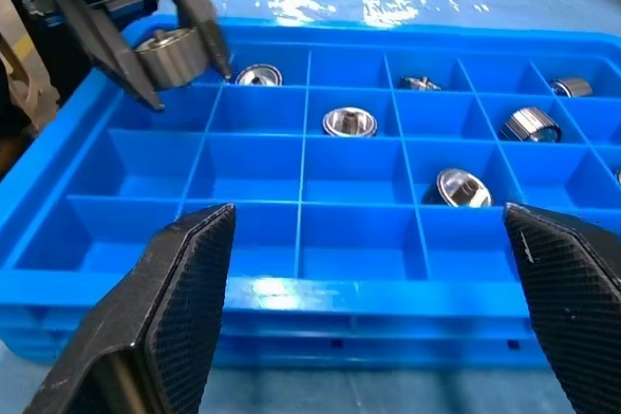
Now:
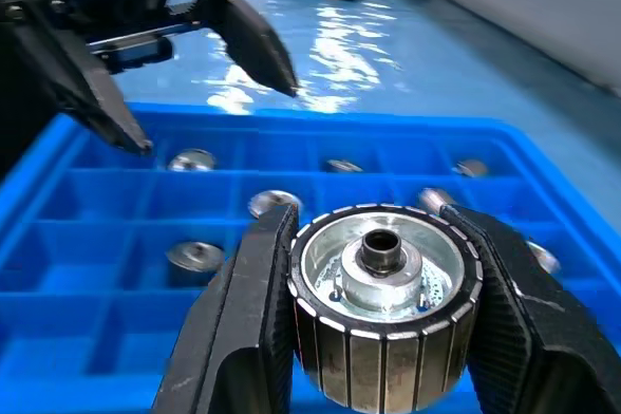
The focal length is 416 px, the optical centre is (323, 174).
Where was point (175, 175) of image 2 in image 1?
[243, 91]
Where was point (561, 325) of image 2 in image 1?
on the gripper
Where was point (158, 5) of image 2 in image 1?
moved
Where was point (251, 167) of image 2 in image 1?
[321, 85]
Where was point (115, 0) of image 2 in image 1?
moved
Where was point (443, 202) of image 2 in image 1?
[540, 123]
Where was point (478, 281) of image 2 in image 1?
on the gripper
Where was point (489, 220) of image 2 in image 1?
on the gripper
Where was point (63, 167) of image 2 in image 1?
hidden
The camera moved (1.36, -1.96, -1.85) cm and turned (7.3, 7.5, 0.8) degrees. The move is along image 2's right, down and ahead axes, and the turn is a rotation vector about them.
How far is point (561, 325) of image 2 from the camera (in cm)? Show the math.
Same point in image 1: it moves with the camera, so can't triangulate
Estimated depth ~ 6.1 cm
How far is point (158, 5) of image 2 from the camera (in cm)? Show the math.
Same point in image 1: it moved, so can't triangulate
Estimated depth ~ 19.8 cm
